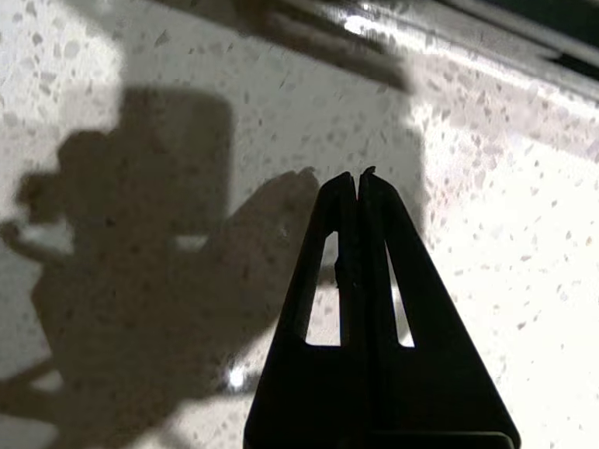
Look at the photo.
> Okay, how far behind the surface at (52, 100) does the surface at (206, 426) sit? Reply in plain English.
The surface at (206, 426) is 4.3cm farther back.
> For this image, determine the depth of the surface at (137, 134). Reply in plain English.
Looks like 16.1cm.
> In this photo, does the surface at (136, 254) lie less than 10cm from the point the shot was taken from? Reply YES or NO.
NO
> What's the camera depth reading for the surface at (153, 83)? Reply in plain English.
Depth: 15.7cm.
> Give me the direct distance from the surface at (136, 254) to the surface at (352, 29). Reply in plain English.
10.3cm or so.
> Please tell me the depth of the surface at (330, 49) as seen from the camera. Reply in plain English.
Around 15.5cm.
